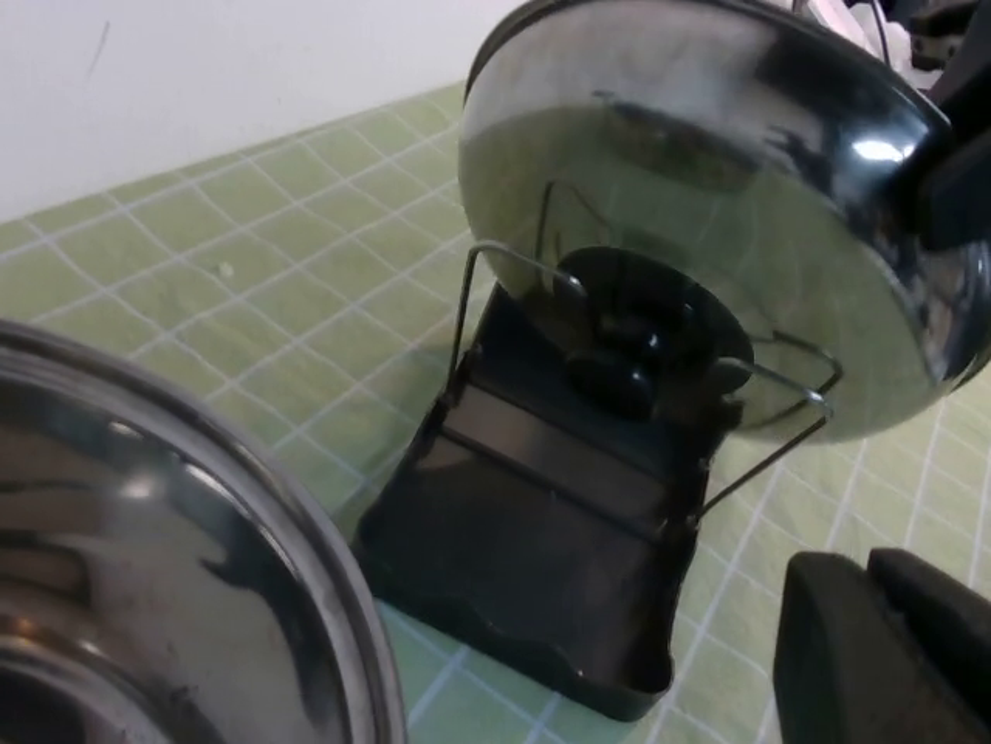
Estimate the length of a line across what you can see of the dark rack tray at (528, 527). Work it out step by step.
True size ≈ 15.3 cm
Opposite edges: (418, 431), (680, 583)
Size in pixels = √((680 − 418)² + (583 − 431)²) = 303 px
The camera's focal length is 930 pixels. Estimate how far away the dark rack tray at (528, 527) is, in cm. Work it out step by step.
Depth = focal length × true size ÷ size in pixels = 930 × 15.3 ÷ 303 = 47.0 cm
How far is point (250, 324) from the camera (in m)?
0.537
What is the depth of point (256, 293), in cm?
56.1
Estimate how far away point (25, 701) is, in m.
0.310
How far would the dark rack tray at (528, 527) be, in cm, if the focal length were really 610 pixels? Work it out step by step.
Depth = focal length × true size ÷ size in pixels = 610 × 15.3 ÷ 303 = 30.8 cm
